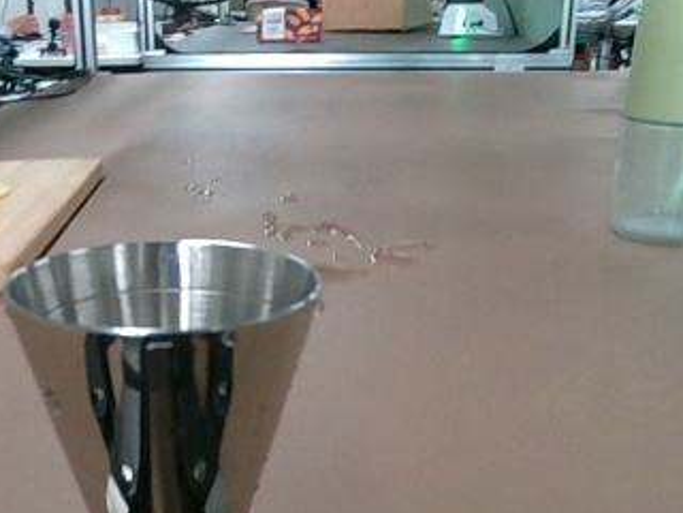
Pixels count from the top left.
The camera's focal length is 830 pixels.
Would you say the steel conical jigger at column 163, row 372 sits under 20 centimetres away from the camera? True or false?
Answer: true
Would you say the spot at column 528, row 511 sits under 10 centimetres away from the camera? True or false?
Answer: false
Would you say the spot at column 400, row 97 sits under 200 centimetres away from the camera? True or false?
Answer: true
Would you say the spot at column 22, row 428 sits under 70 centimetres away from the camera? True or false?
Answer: true
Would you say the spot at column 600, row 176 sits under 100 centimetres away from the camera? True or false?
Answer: true
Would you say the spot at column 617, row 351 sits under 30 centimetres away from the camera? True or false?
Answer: false
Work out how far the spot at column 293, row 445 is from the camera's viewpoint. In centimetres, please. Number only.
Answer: 32.6
